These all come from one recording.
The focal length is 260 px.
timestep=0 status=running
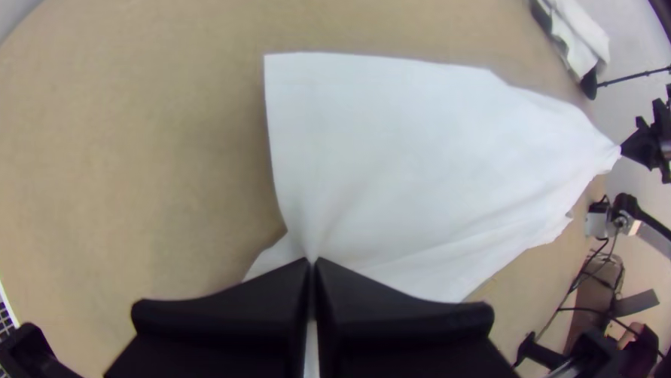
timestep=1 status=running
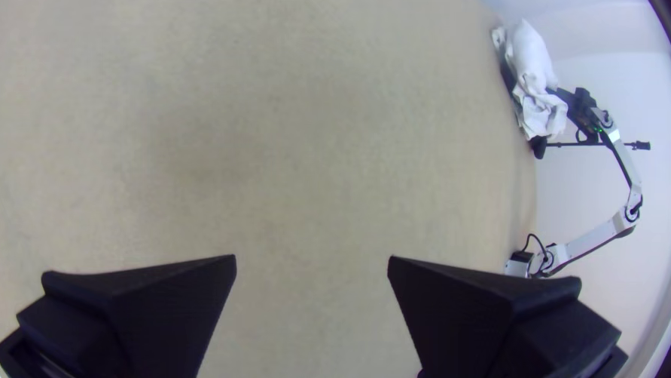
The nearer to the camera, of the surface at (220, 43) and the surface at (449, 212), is the surface at (220, 43).
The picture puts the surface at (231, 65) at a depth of 18.2 cm.
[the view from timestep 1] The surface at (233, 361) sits 18.5 cm from the camera.
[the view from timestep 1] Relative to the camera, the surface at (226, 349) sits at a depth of 18.2 cm.
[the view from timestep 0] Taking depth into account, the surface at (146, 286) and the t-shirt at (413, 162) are 23.1 cm apart.
